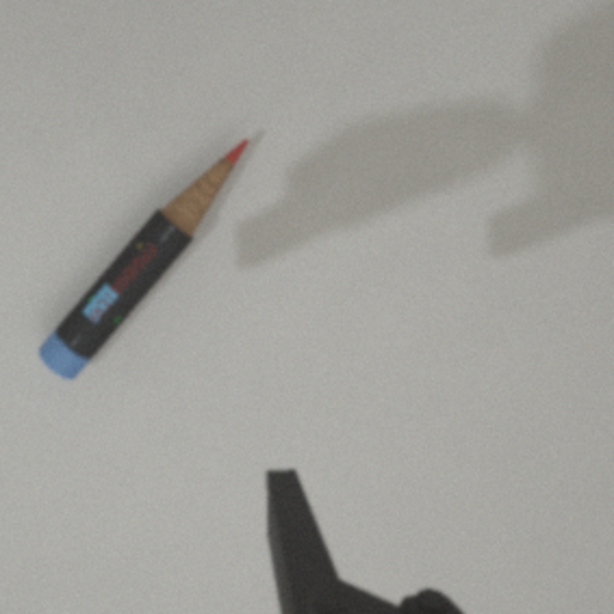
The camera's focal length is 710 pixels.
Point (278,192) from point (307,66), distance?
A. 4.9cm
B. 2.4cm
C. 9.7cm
A. 4.9cm
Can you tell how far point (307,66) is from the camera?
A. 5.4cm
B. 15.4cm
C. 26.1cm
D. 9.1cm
C. 26.1cm
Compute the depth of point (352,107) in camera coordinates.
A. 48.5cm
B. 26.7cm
B. 26.7cm
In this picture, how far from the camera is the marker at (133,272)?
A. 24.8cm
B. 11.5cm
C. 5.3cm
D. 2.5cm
A. 24.8cm
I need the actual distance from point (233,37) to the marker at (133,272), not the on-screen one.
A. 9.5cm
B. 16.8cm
A. 9.5cm
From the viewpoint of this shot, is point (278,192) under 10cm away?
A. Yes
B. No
B. No
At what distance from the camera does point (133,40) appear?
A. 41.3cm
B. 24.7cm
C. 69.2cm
B. 24.7cm
